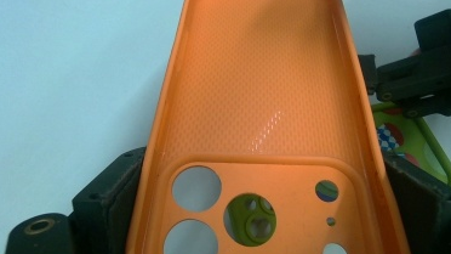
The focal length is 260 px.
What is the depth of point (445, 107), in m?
0.140
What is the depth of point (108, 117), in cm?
19.5
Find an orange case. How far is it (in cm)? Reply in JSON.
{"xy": [263, 114], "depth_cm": 10.0}
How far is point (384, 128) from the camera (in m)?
0.185
